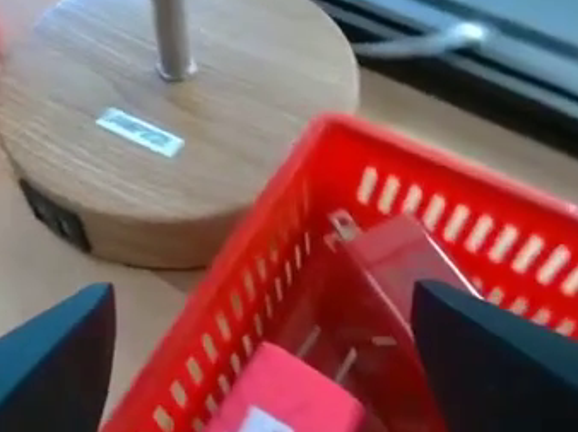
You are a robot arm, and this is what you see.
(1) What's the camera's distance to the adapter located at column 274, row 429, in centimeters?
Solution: 13.4
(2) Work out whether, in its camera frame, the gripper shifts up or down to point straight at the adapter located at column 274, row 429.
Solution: down
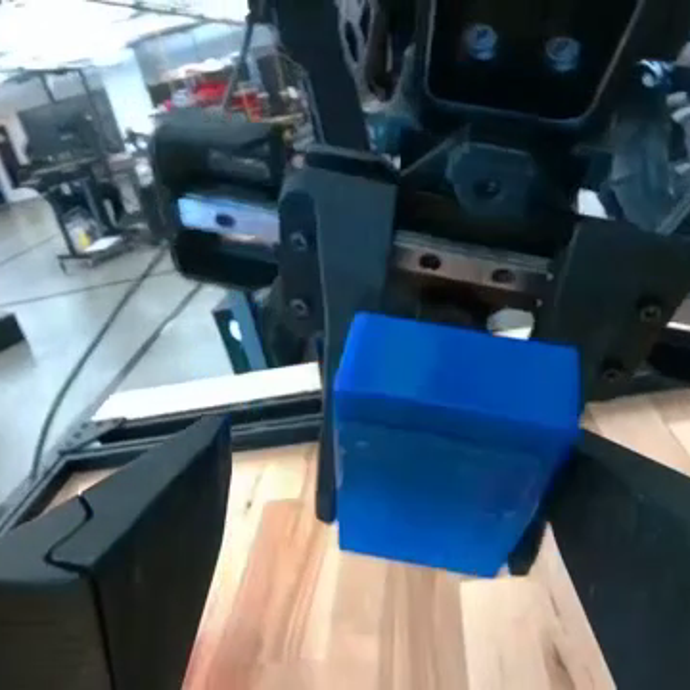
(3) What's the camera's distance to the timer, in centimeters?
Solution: 9.0
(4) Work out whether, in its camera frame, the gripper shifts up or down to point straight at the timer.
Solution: up
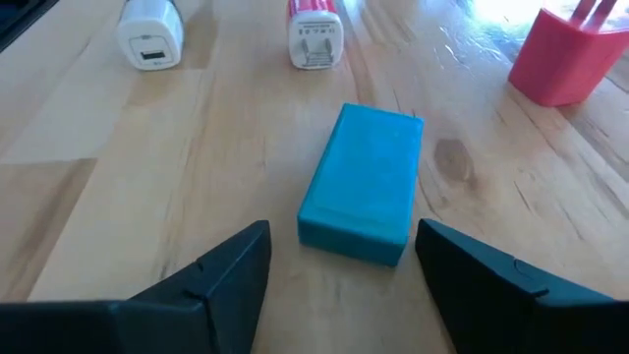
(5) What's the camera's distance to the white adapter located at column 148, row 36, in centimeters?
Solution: 15.9
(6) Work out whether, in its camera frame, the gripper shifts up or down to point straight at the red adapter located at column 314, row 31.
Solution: up
